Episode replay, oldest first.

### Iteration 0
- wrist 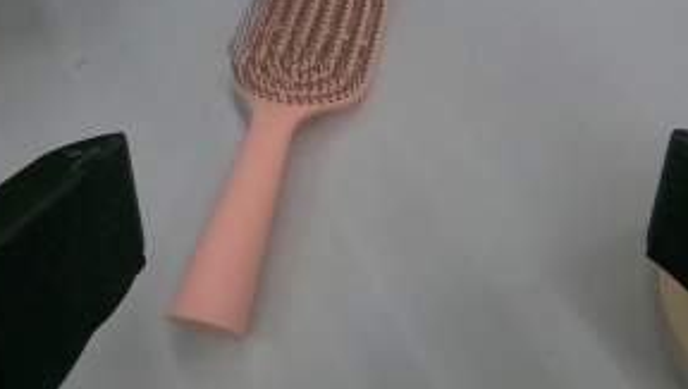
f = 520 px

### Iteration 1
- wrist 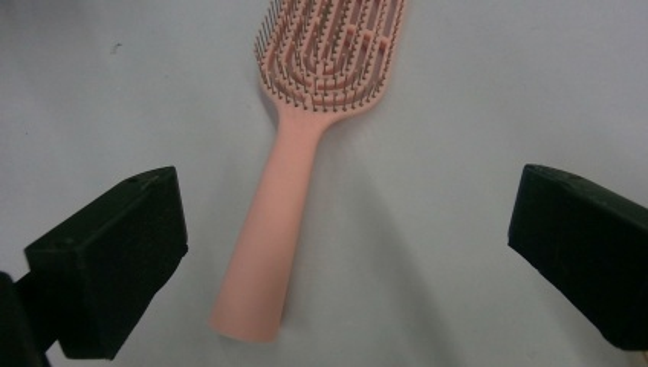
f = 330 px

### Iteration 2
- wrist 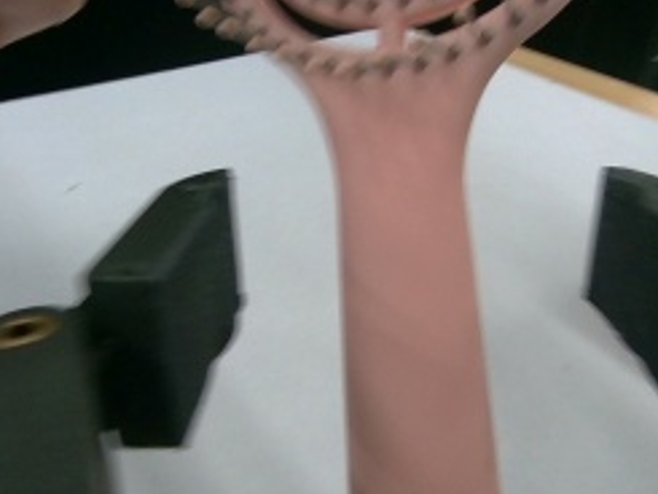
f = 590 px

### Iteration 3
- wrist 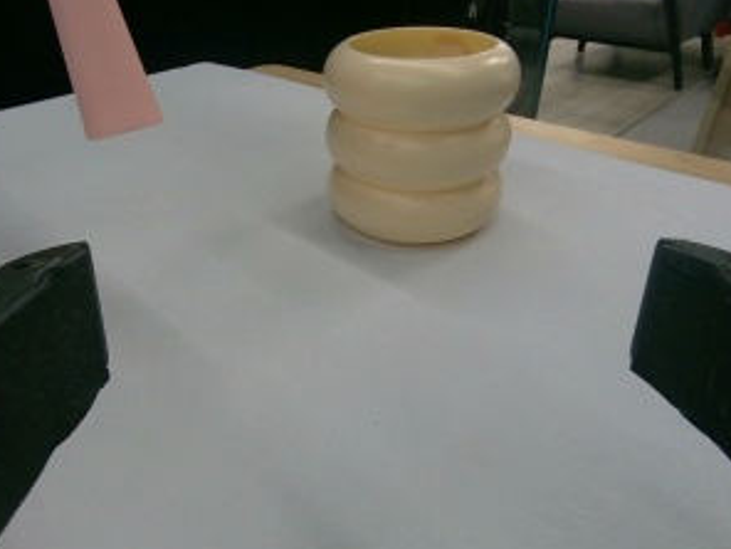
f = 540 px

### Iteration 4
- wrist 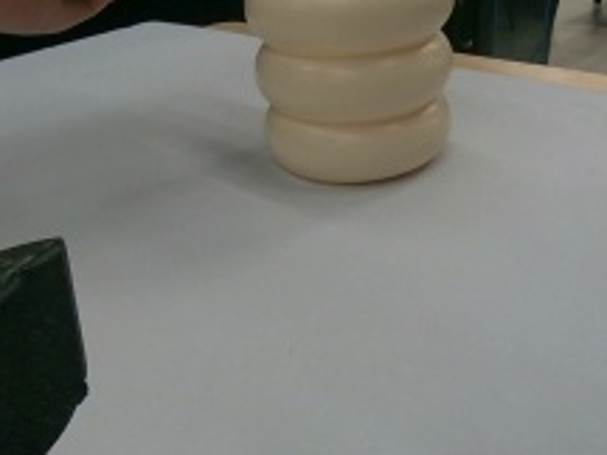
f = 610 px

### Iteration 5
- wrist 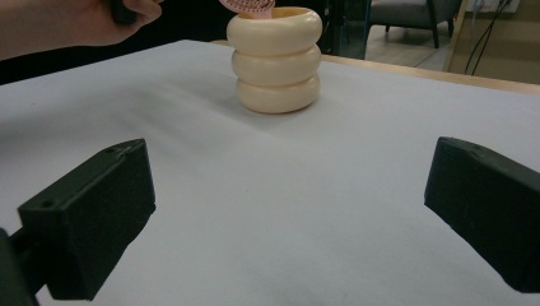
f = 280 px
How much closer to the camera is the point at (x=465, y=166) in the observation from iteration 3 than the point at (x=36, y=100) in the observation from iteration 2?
16.9 cm
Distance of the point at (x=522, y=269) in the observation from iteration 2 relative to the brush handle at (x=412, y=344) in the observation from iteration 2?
20.0 cm
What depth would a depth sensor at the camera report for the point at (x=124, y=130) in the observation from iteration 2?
40.3 cm
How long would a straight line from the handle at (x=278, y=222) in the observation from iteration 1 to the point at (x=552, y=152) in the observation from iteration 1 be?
15.2 cm
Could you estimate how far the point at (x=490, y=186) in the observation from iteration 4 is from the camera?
30.3 cm
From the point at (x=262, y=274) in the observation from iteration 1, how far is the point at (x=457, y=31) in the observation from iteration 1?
17.7 cm
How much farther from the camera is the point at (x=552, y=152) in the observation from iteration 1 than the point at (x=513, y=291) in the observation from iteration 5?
4.3 cm
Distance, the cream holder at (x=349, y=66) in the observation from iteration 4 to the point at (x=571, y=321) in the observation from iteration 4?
15.2 cm
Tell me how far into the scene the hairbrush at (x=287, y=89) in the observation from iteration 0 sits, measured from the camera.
24.9 cm
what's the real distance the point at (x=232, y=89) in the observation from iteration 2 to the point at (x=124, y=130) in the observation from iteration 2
9.6 cm
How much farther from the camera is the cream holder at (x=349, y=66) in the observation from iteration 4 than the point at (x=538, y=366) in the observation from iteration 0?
8.4 cm
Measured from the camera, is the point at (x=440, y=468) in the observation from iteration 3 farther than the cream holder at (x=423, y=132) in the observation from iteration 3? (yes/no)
No
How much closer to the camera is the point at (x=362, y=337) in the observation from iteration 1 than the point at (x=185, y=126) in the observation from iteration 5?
14.8 cm
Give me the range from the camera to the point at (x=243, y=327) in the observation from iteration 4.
22.8 cm
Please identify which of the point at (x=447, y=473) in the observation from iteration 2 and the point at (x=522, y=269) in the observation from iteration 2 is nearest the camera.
The point at (x=447, y=473) in the observation from iteration 2
